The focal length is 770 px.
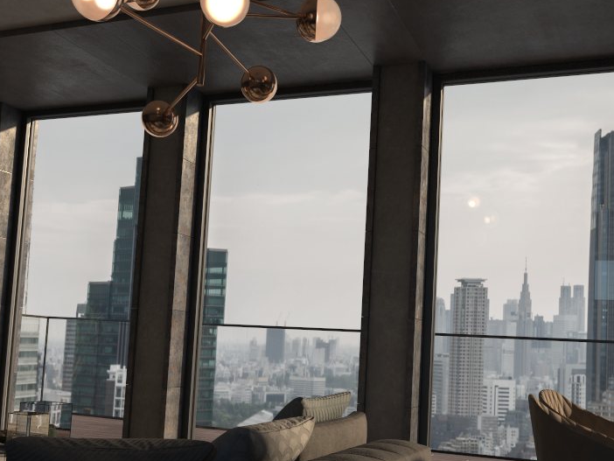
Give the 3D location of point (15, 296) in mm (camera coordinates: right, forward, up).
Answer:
(-2644, 6909, -602)

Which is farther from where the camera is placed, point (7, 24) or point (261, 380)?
point (261, 380)

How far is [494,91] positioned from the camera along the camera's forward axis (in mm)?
5597

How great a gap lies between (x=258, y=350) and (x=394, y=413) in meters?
1.26

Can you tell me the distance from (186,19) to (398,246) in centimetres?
205

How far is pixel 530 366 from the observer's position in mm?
5187

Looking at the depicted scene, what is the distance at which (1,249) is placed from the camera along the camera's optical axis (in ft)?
22.5

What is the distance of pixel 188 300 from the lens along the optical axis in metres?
6.16

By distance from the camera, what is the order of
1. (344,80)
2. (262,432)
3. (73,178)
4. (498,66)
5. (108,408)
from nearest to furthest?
(262,432) → (498,66) → (344,80) → (108,408) → (73,178)

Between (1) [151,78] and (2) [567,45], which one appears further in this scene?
(1) [151,78]

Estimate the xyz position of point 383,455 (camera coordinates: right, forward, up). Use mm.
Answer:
(272, 2705, -799)

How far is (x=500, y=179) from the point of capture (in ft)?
18.0

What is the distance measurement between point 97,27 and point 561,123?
320cm

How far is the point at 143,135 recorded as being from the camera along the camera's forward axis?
21.9 ft

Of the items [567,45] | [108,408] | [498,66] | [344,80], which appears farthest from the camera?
[108,408]

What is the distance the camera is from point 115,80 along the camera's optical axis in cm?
624

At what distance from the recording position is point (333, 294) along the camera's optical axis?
5.79 metres

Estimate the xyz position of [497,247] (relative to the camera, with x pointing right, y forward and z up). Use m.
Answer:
(1.32, 5.40, -0.12)

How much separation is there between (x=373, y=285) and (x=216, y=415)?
1.68 metres

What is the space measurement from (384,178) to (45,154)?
10.9ft

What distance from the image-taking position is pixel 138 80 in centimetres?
621

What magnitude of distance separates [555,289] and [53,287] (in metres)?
4.21

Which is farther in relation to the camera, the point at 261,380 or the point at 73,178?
the point at 73,178
